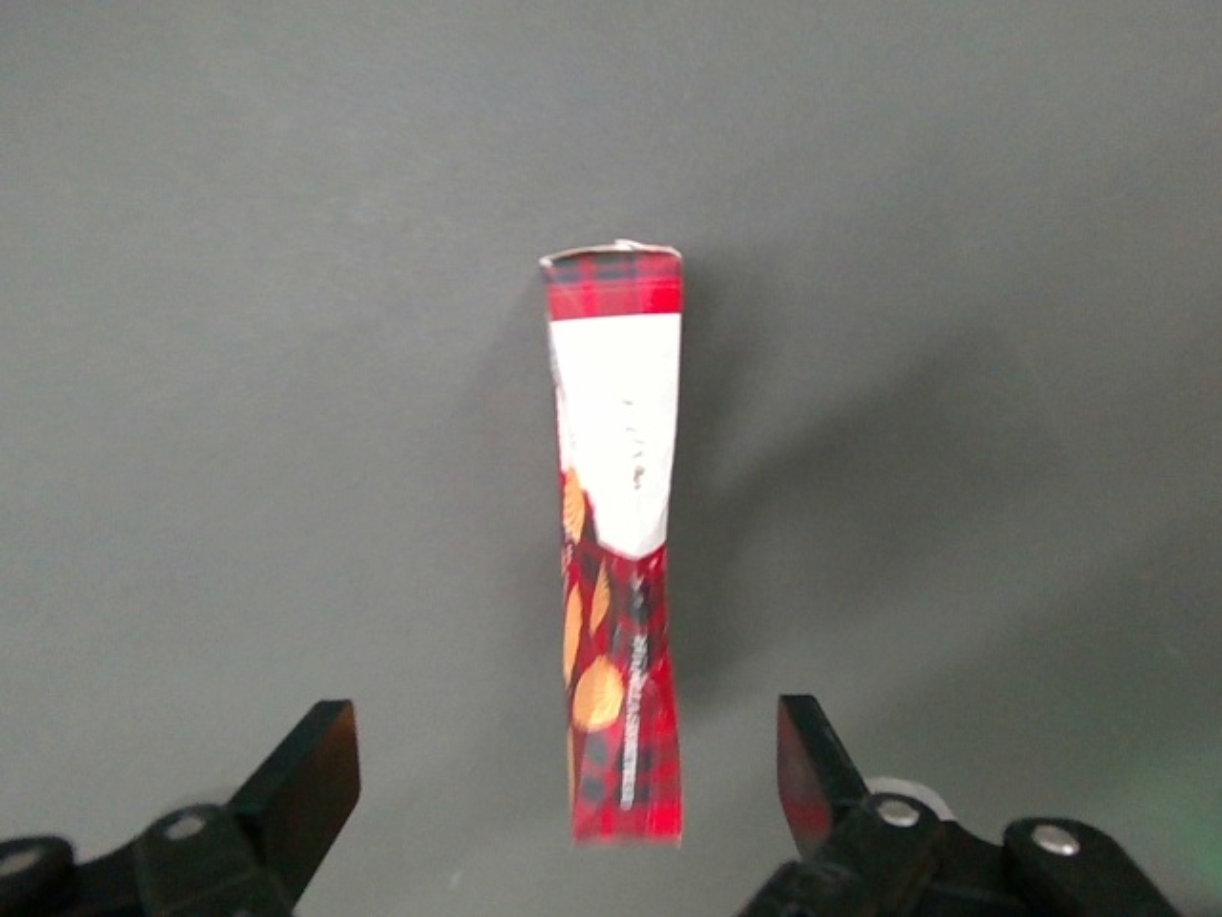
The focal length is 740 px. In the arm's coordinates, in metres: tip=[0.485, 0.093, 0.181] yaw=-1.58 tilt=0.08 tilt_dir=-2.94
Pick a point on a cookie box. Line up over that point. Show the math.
Cookie box: pixel (615, 421)
Where the gripper would land: (578, 515)
Error right in the picture: about 0.014 m
Error up in the picture: about 0.050 m
Picture right, in the arm's axes = (cos(yaw), sin(yaw)) = (cos(-1.58), sin(-1.58)) = (-0.009, -1.000)
Picture up, in the arm's axes = (-sin(yaw), cos(yaw)) = (1.000, -0.009)
Move = error right * picture right + error up * picture up = 0.014 * (-0.009, -1.000) + 0.050 * (1.000, -0.009) = (0.050, -0.014) m
Goal = tip + move = (0.485, 0.093) + (0.050, -0.014) = (0.535, 0.079) m
Distance to move = sqrt(0.050^2 + (-0.014)^2) = 0.052 m
Lined up before the move (within 0.02 m)? 0.052 >= 0.02, so no
